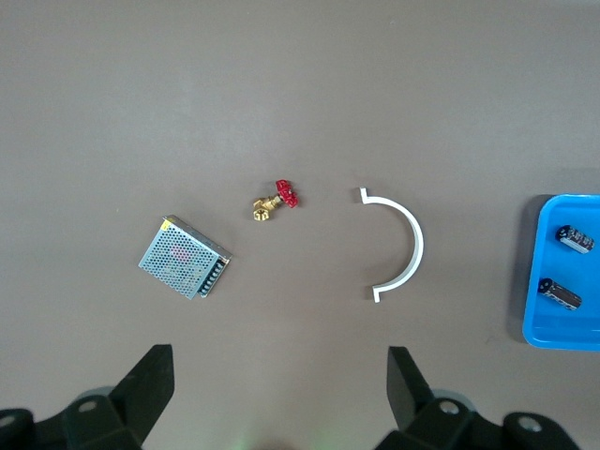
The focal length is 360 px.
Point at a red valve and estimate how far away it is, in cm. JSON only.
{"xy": [284, 187], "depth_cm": 58.3}
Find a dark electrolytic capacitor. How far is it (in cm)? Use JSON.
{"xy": [548, 288], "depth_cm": 60.5}
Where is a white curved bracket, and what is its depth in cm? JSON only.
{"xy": [417, 255], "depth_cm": 61.1}
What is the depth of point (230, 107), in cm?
60.6
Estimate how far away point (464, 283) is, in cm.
63.8
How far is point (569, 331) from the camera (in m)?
0.632
